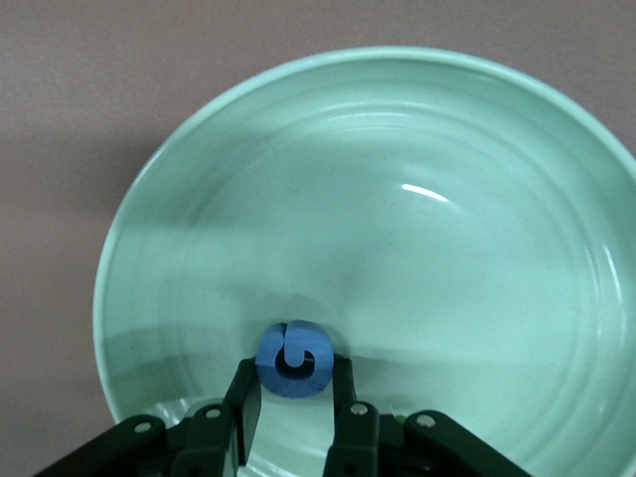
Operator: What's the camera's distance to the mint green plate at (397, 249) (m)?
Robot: 0.145
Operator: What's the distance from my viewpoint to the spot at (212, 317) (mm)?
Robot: 155
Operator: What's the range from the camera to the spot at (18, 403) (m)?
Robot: 0.175
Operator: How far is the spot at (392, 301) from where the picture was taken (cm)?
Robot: 15.0
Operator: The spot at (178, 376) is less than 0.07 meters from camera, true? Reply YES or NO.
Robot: NO
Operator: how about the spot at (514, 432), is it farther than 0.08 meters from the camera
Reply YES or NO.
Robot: YES
